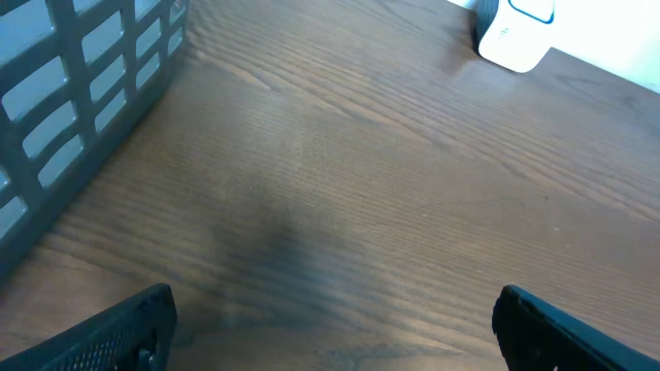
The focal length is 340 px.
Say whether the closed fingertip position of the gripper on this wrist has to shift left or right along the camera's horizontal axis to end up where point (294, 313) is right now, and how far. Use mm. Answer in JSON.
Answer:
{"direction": "left", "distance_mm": 21}

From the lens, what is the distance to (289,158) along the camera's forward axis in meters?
0.255

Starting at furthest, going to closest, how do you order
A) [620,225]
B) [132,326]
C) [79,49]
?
[620,225]
[79,49]
[132,326]

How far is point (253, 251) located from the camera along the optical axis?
206 millimetres

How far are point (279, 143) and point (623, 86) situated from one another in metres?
0.676

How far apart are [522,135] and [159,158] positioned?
376 millimetres

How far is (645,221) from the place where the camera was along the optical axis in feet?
1.228

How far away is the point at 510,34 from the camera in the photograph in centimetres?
42.9

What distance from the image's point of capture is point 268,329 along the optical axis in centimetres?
18.5

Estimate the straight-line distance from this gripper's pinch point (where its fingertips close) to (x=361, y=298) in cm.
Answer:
12.5

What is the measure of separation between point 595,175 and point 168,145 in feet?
1.490

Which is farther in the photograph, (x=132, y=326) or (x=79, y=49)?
(x=79, y=49)

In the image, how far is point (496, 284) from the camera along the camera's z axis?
0.837 feet

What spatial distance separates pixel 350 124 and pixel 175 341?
20.9 centimetres

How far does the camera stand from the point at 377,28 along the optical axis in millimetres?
409

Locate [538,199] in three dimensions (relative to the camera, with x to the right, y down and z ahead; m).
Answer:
(0.206, 0.013, 0.331)

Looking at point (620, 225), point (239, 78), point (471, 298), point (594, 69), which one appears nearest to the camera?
point (471, 298)

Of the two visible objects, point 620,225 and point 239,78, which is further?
point 620,225

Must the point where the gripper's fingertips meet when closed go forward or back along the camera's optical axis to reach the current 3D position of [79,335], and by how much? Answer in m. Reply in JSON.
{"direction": "back", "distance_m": 0.030}

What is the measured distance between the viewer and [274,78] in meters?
0.297

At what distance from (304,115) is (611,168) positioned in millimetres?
396

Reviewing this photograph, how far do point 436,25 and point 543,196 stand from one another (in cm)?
28.2

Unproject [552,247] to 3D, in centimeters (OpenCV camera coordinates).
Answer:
(19.8, 5.6, 29.8)

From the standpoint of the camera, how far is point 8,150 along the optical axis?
11.4 centimetres

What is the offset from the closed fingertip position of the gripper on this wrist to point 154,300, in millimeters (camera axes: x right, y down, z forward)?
(-47, -3, -6)

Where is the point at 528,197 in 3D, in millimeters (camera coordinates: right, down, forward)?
(193, 11, 327)

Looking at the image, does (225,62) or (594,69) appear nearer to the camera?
(225,62)
